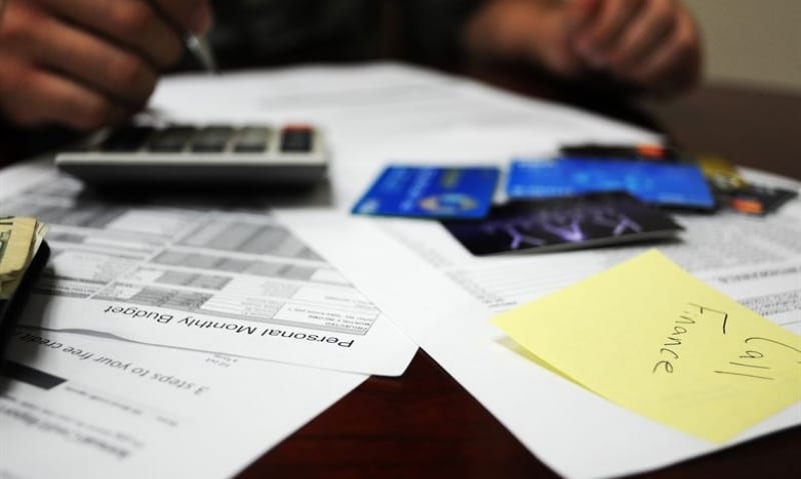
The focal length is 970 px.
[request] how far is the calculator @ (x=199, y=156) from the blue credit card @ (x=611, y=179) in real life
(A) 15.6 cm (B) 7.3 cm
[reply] (A)
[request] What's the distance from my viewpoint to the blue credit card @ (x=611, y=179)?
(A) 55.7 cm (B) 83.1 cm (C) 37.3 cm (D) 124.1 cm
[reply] (C)
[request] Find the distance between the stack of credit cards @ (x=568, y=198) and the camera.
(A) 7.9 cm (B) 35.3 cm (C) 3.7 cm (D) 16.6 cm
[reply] (B)
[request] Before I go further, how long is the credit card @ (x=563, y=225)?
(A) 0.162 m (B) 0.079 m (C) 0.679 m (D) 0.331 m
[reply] (B)
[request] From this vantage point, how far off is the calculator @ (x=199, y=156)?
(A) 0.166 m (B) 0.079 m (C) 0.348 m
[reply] (C)
